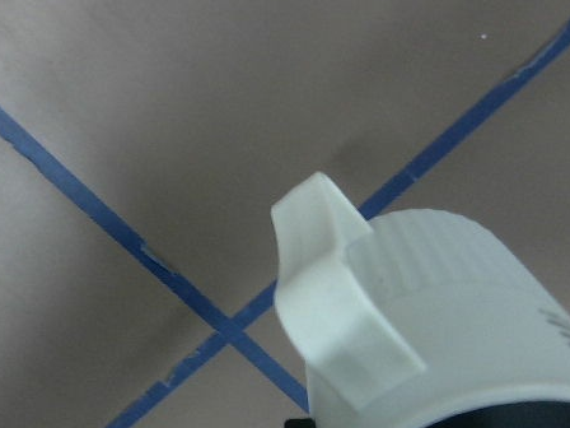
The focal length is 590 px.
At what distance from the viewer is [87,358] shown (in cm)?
30.4

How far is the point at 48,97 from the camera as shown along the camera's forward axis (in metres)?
0.27

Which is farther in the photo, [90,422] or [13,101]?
[90,422]

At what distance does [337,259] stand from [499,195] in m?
0.20

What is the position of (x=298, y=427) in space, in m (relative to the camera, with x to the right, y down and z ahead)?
(0.003, 0.055, 0.150)

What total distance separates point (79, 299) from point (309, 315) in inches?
7.99

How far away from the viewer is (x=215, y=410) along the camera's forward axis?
32.1cm

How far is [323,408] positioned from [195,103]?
0.17 m

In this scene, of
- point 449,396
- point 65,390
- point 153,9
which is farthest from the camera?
point 65,390

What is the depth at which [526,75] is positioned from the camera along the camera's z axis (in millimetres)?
286

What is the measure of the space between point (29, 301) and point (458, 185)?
22.3 cm

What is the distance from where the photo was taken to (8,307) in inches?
11.52

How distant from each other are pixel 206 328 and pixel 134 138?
10.4 cm

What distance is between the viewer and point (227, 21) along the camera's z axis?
0.873 feet

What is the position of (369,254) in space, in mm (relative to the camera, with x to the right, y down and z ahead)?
(24, 12, 169)

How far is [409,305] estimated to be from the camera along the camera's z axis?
5.57 inches

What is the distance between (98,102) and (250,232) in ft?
0.31

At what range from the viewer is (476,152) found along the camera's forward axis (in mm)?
294

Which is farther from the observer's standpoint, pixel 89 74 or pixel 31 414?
pixel 31 414

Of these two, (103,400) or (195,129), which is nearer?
(195,129)

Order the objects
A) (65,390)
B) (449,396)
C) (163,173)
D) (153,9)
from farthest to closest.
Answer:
(65,390), (163,173), (153,9), (449,396)

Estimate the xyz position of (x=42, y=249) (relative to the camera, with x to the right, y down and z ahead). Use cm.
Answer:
(-11.9, 1.7, 28.6)

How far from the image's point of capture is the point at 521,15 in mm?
278
